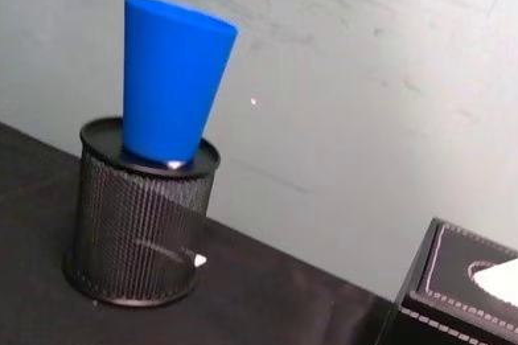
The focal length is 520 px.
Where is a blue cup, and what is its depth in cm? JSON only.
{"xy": [177, 46], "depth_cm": 26.9}
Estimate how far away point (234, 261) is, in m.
0.419
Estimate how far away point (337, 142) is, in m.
0.681
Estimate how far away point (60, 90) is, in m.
0.805
